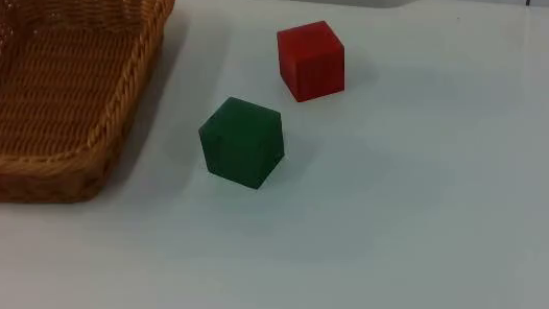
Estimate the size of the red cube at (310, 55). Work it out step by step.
Real size ≈ 6.7 cm
Edges: (303, 26), (321, 96)
Apparent size = sqrt((321 - 303)^2 + (96 - 26)^2) = 72 px
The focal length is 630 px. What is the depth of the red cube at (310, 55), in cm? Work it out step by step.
Distance = focal length * real size / apparent size = 630 * 6.7 / 72 = 58.6 cm
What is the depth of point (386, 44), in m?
0.668
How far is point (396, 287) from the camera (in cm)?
46.9
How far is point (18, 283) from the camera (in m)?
0.478
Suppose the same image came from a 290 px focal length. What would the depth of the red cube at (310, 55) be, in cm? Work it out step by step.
Distance = focal length * real size / apparent size = 290 * 6.7 / 72 = 27.0 cm
